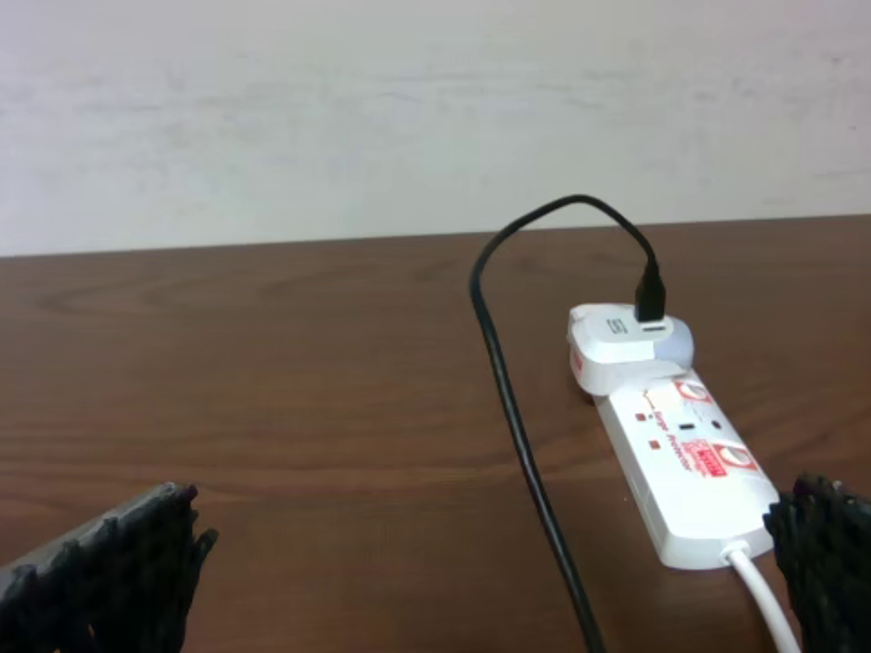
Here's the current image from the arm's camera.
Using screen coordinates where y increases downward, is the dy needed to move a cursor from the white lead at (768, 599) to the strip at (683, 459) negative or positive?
negative

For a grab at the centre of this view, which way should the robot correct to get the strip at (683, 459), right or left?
right

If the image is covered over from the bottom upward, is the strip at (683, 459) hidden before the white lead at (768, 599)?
no

